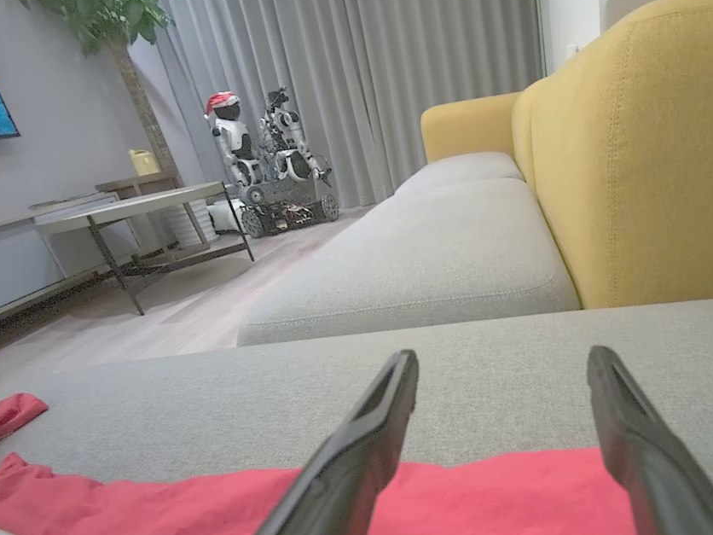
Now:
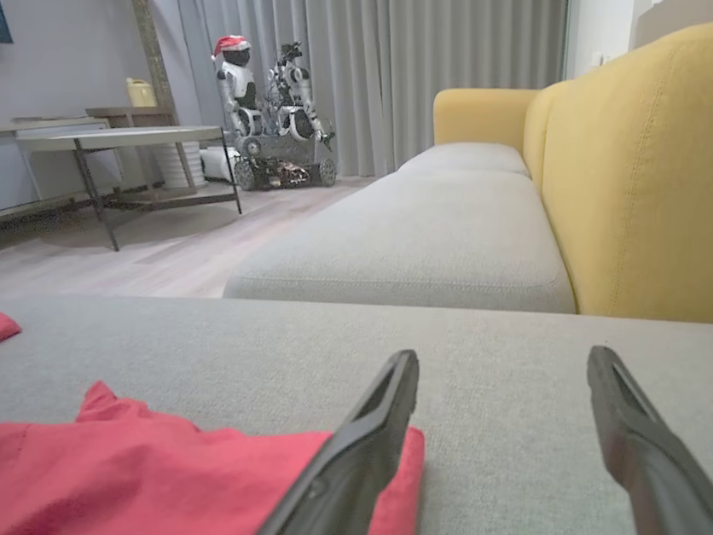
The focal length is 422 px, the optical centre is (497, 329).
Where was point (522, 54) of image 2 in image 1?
[500, 59]
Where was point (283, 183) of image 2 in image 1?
[290, 225]
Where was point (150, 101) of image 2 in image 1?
[154, 168]
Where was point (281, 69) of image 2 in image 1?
[271, 116]
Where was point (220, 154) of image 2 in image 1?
[226, 207]
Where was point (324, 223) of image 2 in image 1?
[324, 259]
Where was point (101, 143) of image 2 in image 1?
[114, 216]
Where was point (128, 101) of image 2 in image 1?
[133, 172]
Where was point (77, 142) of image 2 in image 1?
[90, 219]
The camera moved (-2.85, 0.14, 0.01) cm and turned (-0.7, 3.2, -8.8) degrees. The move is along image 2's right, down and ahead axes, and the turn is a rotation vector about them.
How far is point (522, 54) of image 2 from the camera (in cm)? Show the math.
Same point in image 1: (500, 59)
Lens distortion: small
Corrected for the turn = (500, 59) rotated by (0.7, -3.2, 8.8) degrees = (518, 54)
Shift in x = 518 − 522 = -4 px, too small to triangulate
Depth ≈ 317.9 cm
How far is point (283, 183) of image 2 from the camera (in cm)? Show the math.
Same point in image 1: (290, 225)
Lens distortion: small
Corrected for the turn = (290, 225) rotated by (0.7, -3.2, 8.8) degrees = (279, 183)
Shift in x = 279 − 283 = -4 px, too small to triangulate
Depth ≈ 301.1 cm
